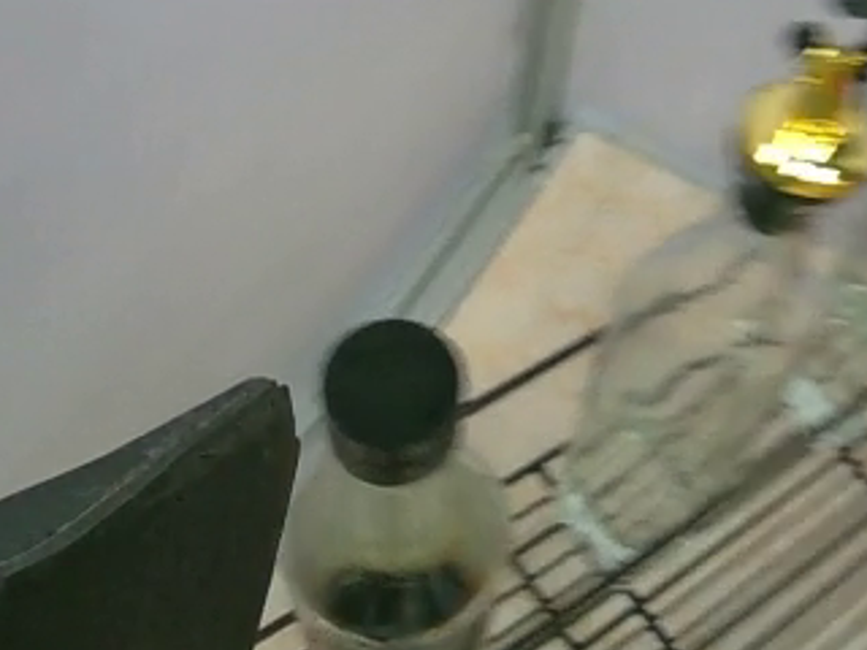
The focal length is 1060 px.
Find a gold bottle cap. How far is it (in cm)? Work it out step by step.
Pixel: (808, 134)
Edges: (809, 198), (820, 25)
Size in pixels = sqrt((820 - 809)^2 + (198 - 25)^2) = 173 px
Actual size: about 4.3 cm
Depth = focal length * actual size / size in pixels = 1060 * 4.3 / 173 = 26.3 cm
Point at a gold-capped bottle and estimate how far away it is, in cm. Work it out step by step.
Pixel: (713, 310)
Edges: (663, 246), (814, 312)
Size in pixels = sqrt((814 - 663)^2 + (312 - 246)^2) = 165 px
Actual size: about 4.9 cm
Depth = focal length * actual size / size in pixels = 1060 * 4.9 / 165 = 31.5 cm
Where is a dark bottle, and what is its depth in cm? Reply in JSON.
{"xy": [399, 526], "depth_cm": 26.6}
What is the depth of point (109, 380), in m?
0.440
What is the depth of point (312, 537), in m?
0.274
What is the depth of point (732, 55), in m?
0.710
